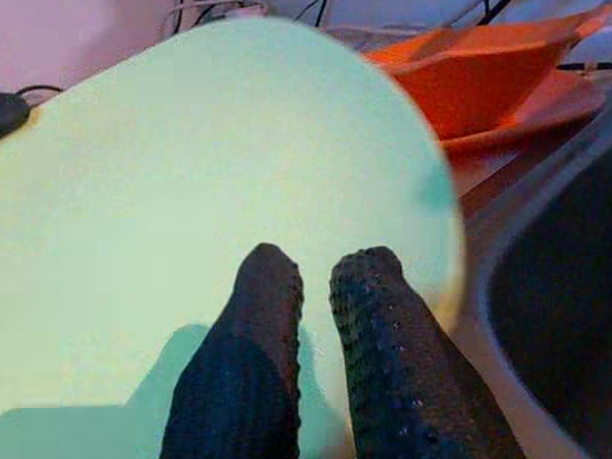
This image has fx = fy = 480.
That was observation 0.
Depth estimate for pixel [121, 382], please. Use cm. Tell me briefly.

The distance between the lens and pixel [121, 382] is 12.3 cm.

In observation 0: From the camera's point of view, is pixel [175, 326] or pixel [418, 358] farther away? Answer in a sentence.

Between pixel [418, 358] and pixel [175, 326], the greater distance from the camera belongs to pixel [175, 326].

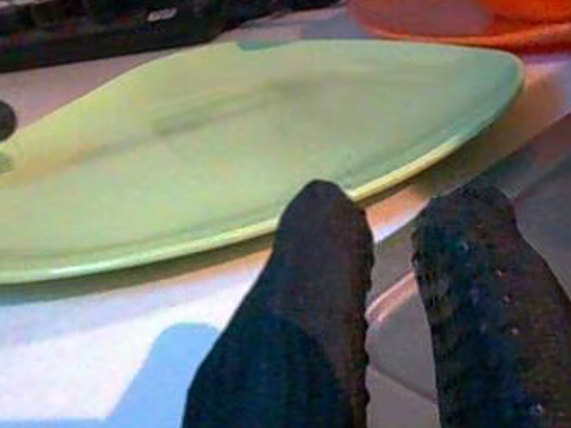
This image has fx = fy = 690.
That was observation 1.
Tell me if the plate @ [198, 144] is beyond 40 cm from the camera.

no

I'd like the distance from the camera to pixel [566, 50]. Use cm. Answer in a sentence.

From where the picture was taken, pixel [566, 50] is about 28.6 cm away.

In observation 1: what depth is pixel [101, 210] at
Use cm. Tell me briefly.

The scene depth at pixel [101, 210] is 24.3 cm.

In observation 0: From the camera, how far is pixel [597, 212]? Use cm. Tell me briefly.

The distance between the lens and pixel [597, 212] is 27.4 cm.

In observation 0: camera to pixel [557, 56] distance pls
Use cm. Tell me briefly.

The z-distance from the camera to pixel [557, 56] is 28.9 cm.

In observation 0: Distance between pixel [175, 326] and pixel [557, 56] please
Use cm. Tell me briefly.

Going straight from pixel [175, 326] to pixel [557, 56] covers 27.7 cm.

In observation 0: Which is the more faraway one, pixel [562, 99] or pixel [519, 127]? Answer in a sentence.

Of pixel [562, 99] and pixel [519, 127], the more distant from the viewpoint is pixel [562, 99].

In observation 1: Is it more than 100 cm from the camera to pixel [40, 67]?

no

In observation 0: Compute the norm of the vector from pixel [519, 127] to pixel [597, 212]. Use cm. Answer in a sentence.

A straight line from pixel [519, 127] to pixel [597, 212] would be 6.5 cm long.

